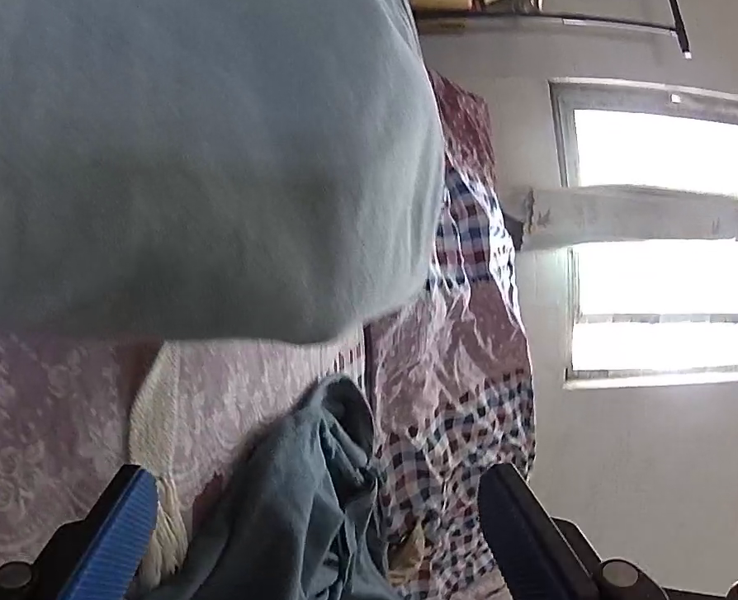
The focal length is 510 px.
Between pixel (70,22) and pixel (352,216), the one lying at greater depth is pixel (352,216).
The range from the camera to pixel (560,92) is 145 centimetres.
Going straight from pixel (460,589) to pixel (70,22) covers 131 centimetres.
